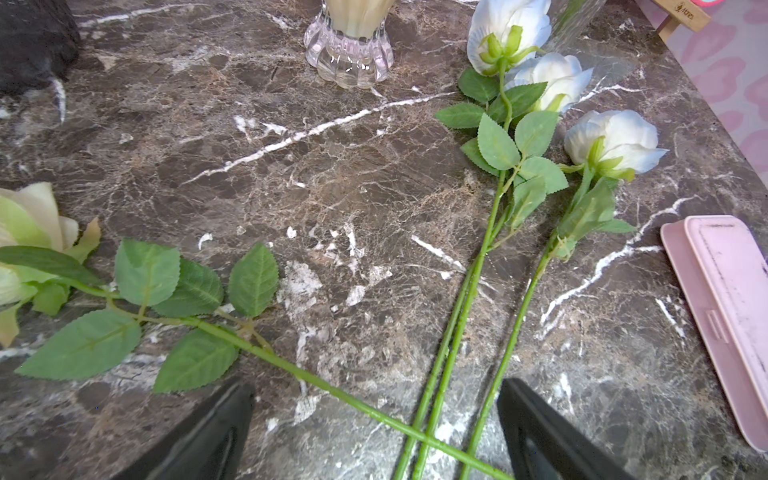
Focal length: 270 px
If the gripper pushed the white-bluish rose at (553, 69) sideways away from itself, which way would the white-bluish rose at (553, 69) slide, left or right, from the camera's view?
right
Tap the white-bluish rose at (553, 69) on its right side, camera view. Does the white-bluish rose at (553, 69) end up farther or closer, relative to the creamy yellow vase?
closer
